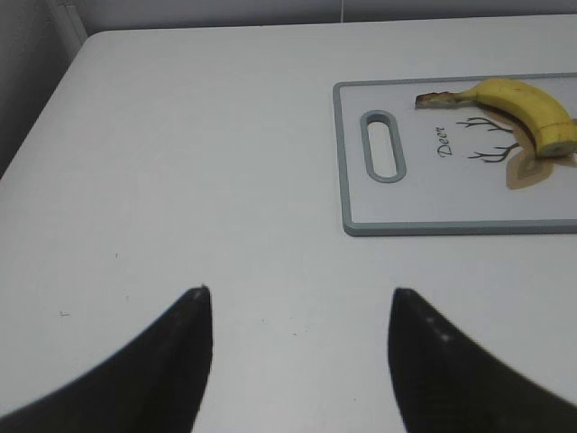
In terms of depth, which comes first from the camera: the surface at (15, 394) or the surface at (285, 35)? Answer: The surface at (15, 394).
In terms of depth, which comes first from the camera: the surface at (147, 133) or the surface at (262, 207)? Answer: The surface at (262, 207).
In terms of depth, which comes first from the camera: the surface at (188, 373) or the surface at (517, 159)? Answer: The surface at (188, 373).
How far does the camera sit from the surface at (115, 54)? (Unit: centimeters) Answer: 63.4 centimetres.
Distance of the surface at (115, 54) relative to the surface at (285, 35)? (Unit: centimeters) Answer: 24.3 centimetres.
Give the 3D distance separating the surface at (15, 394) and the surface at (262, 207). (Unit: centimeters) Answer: 24.6 centimetres.
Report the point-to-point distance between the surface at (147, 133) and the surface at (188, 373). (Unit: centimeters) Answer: 45.9 centimetres.
